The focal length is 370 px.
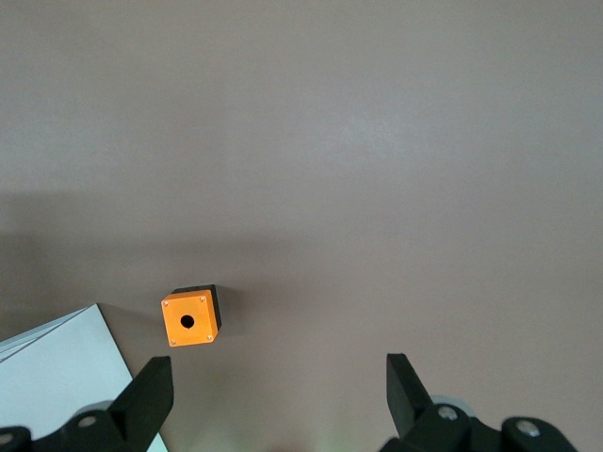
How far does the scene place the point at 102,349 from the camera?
59.8 centimetres

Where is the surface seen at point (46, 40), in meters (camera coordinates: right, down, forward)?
(-0.409, -0.297, 0.575)

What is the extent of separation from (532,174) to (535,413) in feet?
1.428

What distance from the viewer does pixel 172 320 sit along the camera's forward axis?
22.54 inches

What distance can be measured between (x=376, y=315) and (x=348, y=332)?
58 millimetres

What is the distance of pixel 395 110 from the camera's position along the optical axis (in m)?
0.587

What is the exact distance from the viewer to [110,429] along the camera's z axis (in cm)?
10.0

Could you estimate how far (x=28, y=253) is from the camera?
62.3 centimetres

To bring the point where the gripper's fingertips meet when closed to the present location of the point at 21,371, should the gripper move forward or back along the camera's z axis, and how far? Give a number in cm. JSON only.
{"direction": "forward", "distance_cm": 27.4}

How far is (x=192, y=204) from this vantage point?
611 millimetres

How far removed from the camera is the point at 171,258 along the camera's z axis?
24.53 inches

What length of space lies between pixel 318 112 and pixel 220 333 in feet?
1.360

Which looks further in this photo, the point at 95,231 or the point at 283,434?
the point at 283,434

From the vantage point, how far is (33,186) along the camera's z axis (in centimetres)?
60.7

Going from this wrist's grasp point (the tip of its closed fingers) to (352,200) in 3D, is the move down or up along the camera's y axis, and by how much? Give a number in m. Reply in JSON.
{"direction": "up", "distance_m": 0.105}

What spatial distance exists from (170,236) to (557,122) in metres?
0.667

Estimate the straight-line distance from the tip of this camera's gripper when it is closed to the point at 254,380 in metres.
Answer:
0.542

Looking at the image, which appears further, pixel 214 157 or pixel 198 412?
pixel 198 412

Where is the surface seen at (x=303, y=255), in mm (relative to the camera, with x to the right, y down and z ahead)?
(0, 48, 621)

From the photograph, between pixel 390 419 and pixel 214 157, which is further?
pixel 390 419

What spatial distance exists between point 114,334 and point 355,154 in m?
0.524

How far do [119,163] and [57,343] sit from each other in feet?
0.946

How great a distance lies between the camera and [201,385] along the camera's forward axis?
656 mm

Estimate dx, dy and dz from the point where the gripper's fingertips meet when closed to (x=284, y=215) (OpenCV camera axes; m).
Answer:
(-0.022, -0.080, 0.448)

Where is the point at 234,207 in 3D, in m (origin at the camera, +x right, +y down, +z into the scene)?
(-0.116, -0.033, 0.611)
